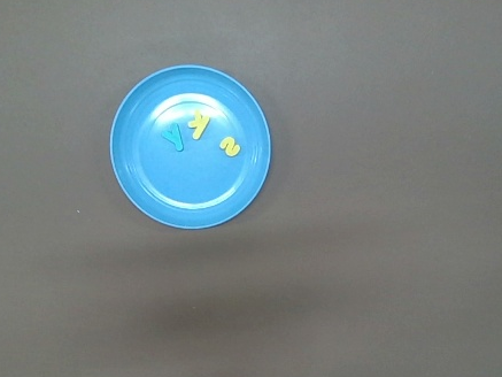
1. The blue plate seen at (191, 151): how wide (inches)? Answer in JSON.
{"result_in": 7.7}
